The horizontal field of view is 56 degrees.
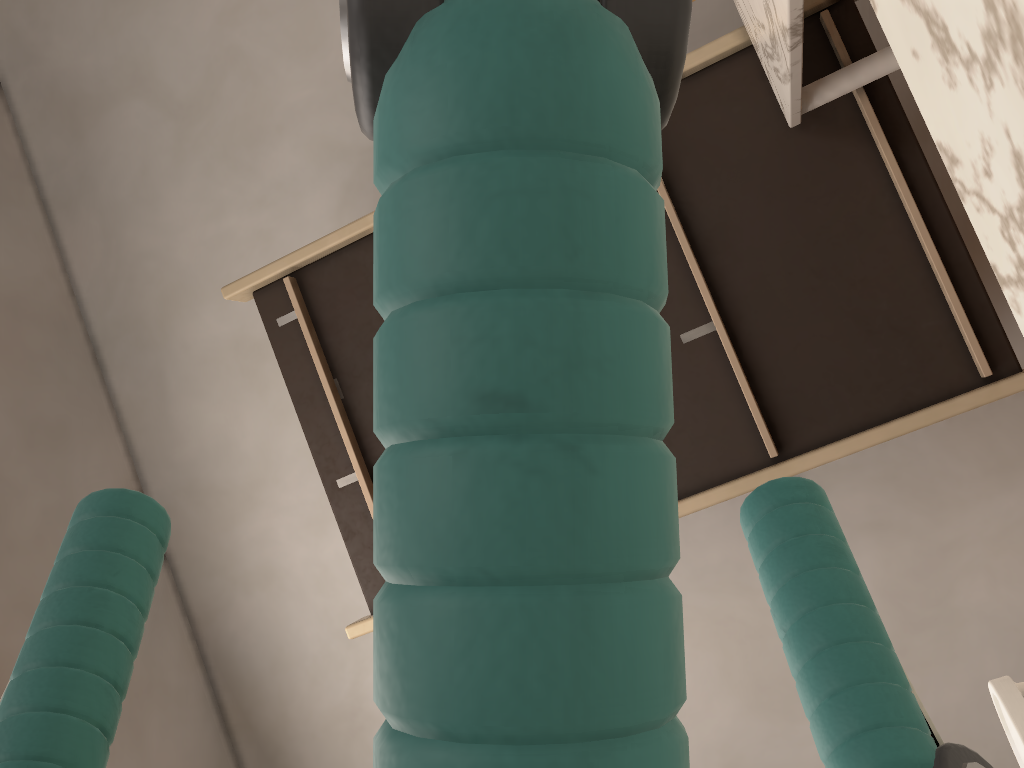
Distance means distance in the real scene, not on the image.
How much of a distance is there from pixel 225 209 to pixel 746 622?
2266mm

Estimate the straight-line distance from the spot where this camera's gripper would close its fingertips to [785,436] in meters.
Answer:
2.397

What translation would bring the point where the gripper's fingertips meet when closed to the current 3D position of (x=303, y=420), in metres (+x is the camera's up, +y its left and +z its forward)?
(-0.108, 0.594, 2.666)

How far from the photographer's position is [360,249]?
2745 mm

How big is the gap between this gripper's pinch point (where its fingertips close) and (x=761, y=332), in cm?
239.6

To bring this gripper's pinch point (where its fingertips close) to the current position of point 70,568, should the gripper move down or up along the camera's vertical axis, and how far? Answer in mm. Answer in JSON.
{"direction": "down", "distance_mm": 28}

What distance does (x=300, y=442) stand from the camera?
340.0 centimetres

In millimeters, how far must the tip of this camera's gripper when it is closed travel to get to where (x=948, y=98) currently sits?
456

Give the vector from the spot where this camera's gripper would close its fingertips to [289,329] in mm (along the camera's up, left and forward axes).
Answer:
(154, 637, 2677)

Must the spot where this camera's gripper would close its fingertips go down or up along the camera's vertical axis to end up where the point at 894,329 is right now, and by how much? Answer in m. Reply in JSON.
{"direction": "up", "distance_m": 0.128}

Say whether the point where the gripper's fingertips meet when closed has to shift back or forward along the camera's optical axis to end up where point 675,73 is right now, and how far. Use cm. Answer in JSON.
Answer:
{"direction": "back", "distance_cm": 8.5}

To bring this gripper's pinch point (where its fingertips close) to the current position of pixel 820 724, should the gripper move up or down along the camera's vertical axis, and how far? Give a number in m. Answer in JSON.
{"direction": "down", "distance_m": 0.047}

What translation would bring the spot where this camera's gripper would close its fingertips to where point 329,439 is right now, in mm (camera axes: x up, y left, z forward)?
(-162, 515, 2643)

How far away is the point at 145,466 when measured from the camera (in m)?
3.577

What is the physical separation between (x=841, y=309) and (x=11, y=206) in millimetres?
2905

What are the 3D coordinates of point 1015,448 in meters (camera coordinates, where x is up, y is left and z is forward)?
(-0.184, -1.434, 2.767)

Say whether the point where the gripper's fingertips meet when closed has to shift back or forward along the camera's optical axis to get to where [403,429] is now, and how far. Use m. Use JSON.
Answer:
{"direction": "back", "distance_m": 0.090}

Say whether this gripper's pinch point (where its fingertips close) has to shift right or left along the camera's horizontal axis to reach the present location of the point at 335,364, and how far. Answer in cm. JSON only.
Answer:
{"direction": "left", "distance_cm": 49.6}

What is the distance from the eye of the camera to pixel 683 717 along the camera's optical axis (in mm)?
3031

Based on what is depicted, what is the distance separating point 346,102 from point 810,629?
3425mm
